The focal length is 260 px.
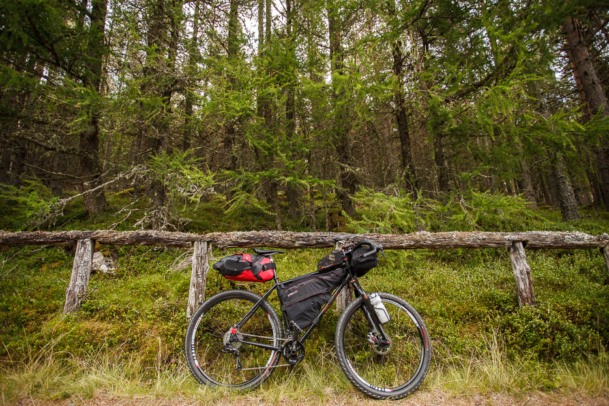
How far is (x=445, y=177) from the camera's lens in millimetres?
7238

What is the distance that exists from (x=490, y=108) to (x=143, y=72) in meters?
8.28

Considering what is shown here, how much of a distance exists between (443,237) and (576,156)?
4.66 m

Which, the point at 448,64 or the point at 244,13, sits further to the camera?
the point at 244,13

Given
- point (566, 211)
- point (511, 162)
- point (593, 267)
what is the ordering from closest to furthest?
point (593, 267) < point (511, 162) < point (566, 211)

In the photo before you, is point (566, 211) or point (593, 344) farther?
point (566, 211)

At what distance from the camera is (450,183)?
7.53 metres

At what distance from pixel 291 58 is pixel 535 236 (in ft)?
19.5

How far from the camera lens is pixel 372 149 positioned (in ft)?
31.8

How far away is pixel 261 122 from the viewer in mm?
6276

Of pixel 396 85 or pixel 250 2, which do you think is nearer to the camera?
pixel 396 85

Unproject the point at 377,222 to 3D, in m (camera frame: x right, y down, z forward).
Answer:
(1.46, 0.39, 5.28)

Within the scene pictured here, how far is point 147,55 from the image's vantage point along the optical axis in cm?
634

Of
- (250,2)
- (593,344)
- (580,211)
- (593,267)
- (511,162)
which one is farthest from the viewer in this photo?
(580,211)

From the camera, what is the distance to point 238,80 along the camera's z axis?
6.04 meters

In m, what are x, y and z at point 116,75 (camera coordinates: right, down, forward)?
(-4.62, -3.12, 6.39)

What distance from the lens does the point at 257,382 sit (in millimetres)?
2747

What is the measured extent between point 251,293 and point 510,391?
2988 mm

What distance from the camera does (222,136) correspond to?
7.93 metres

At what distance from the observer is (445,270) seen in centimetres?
519

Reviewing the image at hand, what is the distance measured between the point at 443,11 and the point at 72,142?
13306 mm

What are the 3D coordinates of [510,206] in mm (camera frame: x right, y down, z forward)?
(4209, 75, 5425)

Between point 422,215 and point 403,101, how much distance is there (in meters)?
3.06
